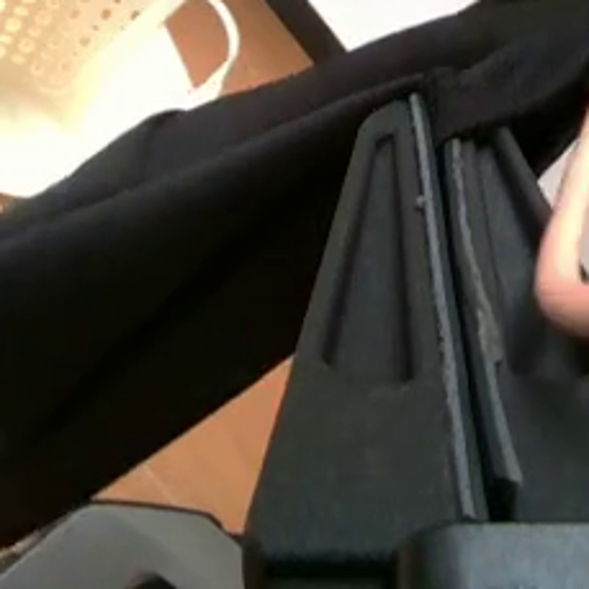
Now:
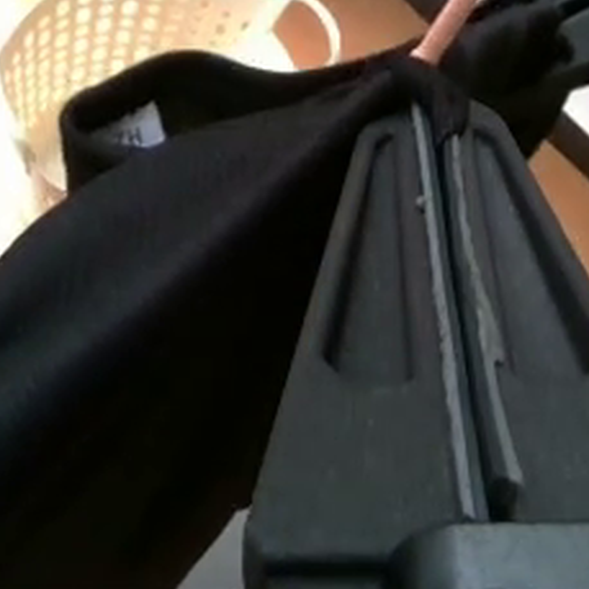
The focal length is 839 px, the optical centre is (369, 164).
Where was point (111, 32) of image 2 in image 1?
out of view
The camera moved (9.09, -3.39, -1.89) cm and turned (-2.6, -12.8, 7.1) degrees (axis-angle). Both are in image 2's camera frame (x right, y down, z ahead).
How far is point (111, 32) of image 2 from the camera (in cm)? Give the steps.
In image 1: out of view, so can't triangulate
Depth by eye ≈ 122.0 cm
